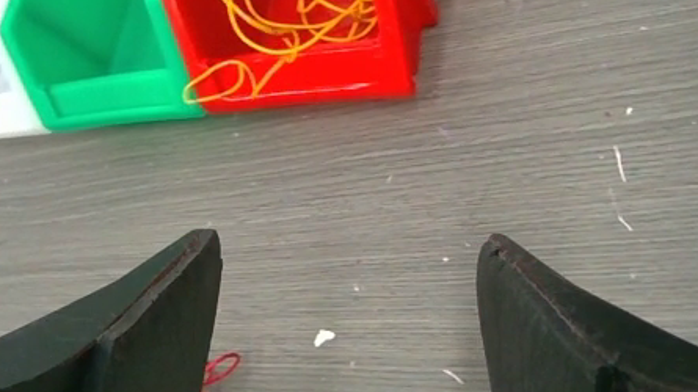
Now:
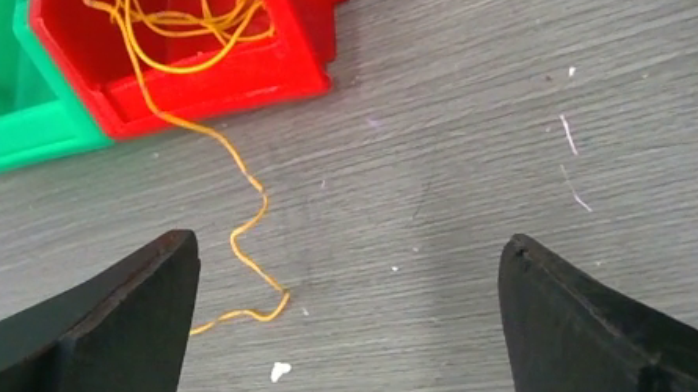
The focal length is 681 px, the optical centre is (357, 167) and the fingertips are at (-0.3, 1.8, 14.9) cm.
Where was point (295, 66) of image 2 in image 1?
[390, 68]
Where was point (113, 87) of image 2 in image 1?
[218, 63]
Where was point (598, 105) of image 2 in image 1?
[649, 142]
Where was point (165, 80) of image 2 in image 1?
[268, 64]
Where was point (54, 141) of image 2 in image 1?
[149, 105]
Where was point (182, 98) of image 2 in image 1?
[280, 82]
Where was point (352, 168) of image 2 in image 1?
[418, 168]
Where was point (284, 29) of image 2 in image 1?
[387, 34]
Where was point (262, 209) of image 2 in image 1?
[329, 193]
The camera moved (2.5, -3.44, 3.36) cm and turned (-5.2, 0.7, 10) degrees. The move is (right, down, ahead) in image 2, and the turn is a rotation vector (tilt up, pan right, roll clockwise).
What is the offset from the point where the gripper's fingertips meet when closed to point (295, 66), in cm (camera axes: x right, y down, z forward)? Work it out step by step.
Match in image 1: (390, 68)
Lens distortion: small
Without the rotation = (390, 68) rotated by (5.2, -0.7, -10) degrees = (359, 1)
Shift in y = 1 - 66 = -65 px
Pixels from centre = 1 - 167 = -166 px
Depth = (focal length * move down - pixels from centre * move ahead) / shift = (681 * (-3.44) - (-166) * 3.36) / (-65) = (-2342.64 - (-557.76)) / (-65) = -1784.88 / (-65) = 27.5 cm
Right of the camera = (x - centre x) * depth / focal length = (295 - 357) * 27.5 / 681 = -2.5 cm
Down from the camera = (y - centre y) * depth / focal length = (66 - 167) * 27.5 / 681 = -4.1 cm
Offset = (right, down, depth) - fingertips = (-2.5, -4.1, 27.5) - (-0.3, 1.8, 14.9) = (-2.2, -5.9, 12.6) cm
Between the fingers? no
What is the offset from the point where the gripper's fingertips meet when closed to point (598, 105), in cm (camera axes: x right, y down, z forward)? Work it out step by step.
Match in image 1: (649, 142)
Lens distortion: small
Without the rotation = (649, 142) rotated by (5.2, -0.7, -10) degrees = (628, 30)
Shift in y = 30 - 105 = -75 px
Pixels from centre = 30 - 167 = -137 px
Depth = (focal length * move down - pixels from centre * move ahead) / shift = (681 * (-3.44) - (-137) * 3.36) / (-75) = (-2342.64 - (-460.32)) / (-75) = -1882.32 / (-75) = 25.1 cm
Right of the camera = (x - centre x) * depth / focal length = (598 - 357) * 25.1 / 681 = 8.9 cm
Down from the camera = (y - centre y) * depth / focal length = (105 - 167) * 25.1 / 681 = -2.3 cm
Offset = (right, down, depth) - fingertips = (8.9, -2.3, 25.1) - (-0.3, 1.8, 14.9) = (9.2, -4.1, 10.2) cm
Between the fingers? no
